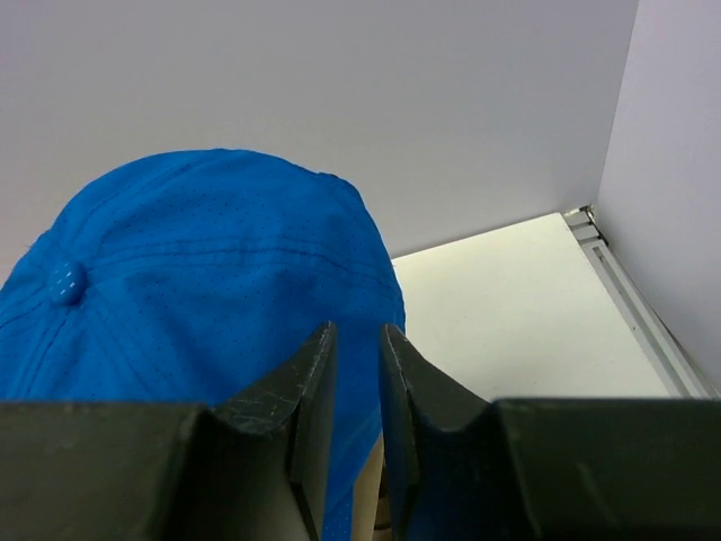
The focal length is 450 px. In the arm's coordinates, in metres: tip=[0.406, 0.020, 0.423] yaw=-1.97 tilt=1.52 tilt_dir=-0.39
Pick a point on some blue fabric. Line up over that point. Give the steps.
Blue fabric: at (208, 258)
Where the gripper would land: (467, 514)
Offset right in the picture ≈ -0.040 m
Offset up in the picture ≈ 0.017 m
Picture right, in the arm's axes = (cos(yaw), sin(yaw)) = (cos(-1.97), sin(-1.97)) = (-0.389, -0.921)
Picture up, in the arm's axes = (-sin(yaw), cos(yaw)) = (0.921, -0.389)
Move = offset right · picture right + offset up · picture up = -0.040 · (-0.389, -0.921) + 0.017 · (0.921, -0.389) = (0.031, 0.030) m
Target = tip + move = (0.406, 0.020) + (0.031, 0.030) = (0.437, 0.050) m
Distance to move = √(0.031² + 0.030²) = 0.043 m
Lined up already (within 0.02 m)? 0.043 ≥ 0.02, so no
